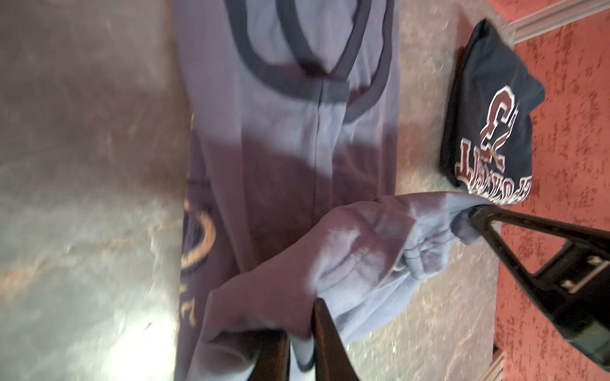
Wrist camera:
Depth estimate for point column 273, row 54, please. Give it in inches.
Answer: 6.7 inches
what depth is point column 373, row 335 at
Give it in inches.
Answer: 10.7 inches
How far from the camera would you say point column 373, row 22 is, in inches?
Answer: 9.2 inches
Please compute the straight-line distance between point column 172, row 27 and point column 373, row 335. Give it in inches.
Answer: 13.9 inches
